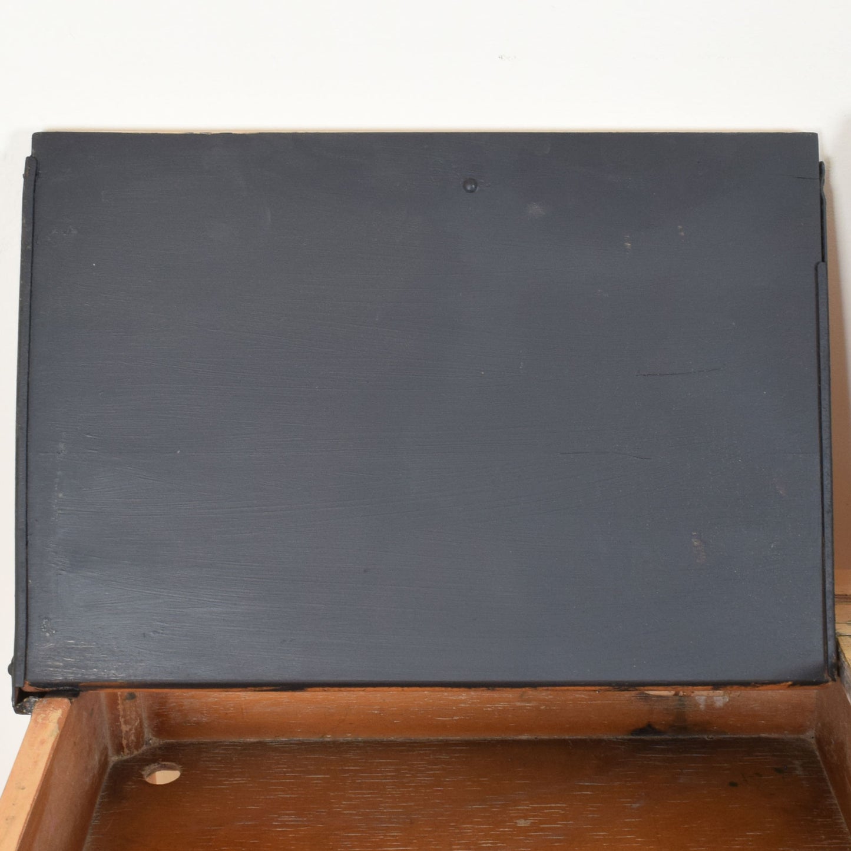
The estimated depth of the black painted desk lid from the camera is 0.853 metres.
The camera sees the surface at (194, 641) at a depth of 0.839 metres.
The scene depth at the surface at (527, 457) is 0.850 metres.
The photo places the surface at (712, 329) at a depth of 0.852 metres.
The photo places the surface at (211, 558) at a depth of 0.844 metres.
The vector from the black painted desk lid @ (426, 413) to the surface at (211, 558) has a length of 0.185 metres.
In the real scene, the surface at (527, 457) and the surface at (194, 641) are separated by 0.271 metres, point to point.
